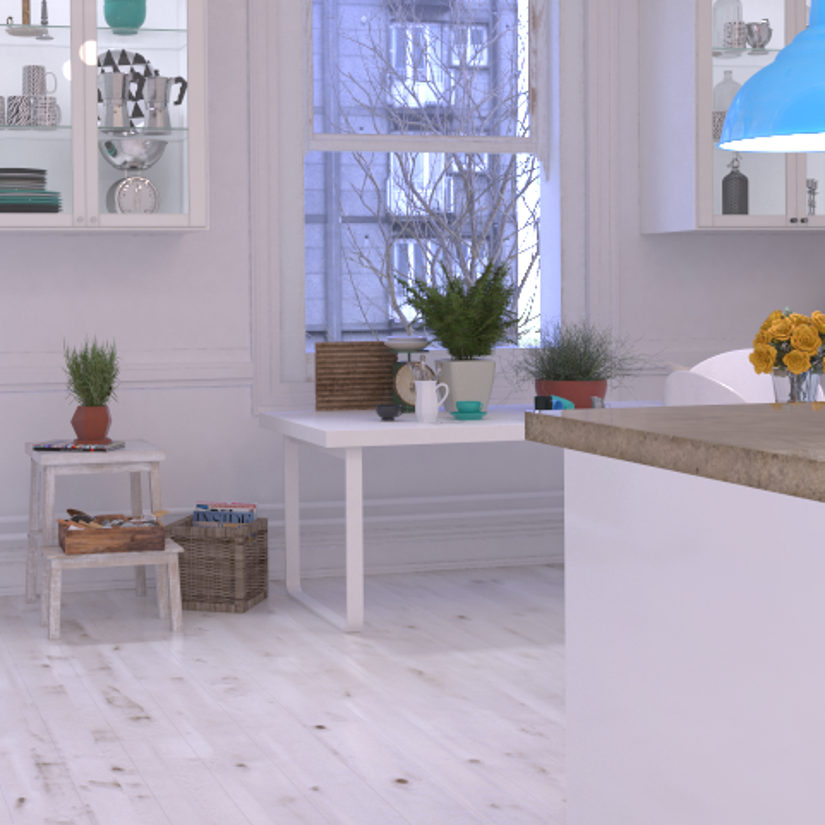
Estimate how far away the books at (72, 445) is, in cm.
486.6
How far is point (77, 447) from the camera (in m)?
4.861
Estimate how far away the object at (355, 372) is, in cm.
525.0
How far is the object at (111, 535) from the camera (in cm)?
465.6
